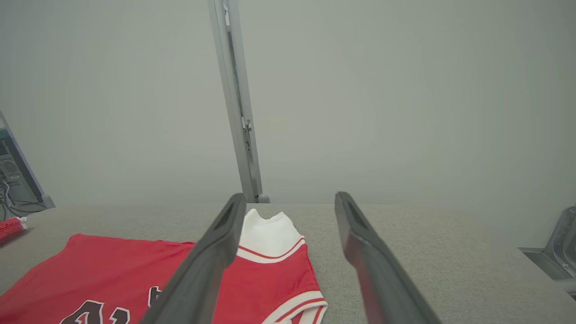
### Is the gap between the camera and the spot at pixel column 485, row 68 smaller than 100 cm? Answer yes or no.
Yes.

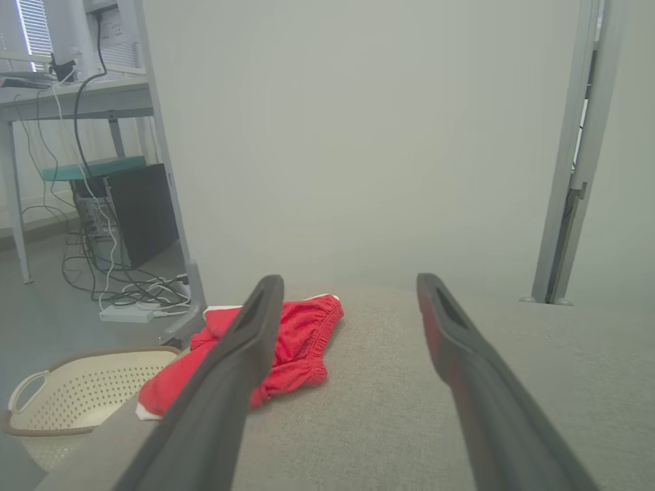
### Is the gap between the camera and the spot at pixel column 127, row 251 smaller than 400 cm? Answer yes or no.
Yes.

